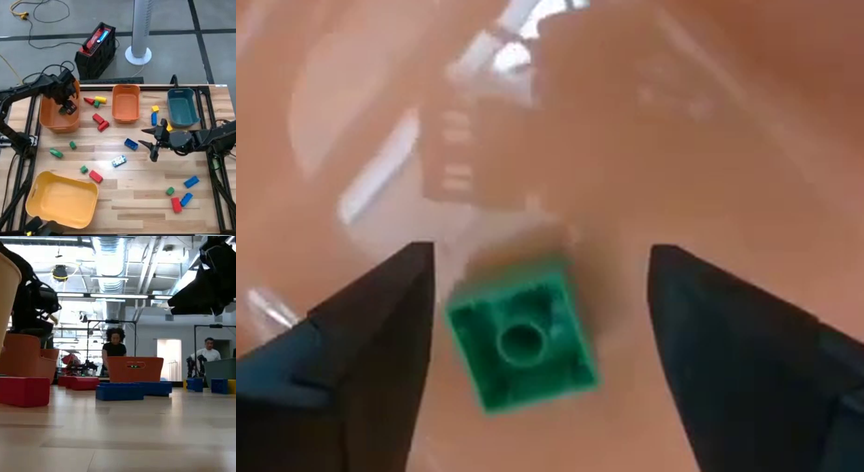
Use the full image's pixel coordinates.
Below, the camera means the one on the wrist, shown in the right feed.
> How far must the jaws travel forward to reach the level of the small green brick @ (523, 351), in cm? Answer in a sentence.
The axial distance from the jaws to the small green brick @ (523, 351) is 3.4 cm.
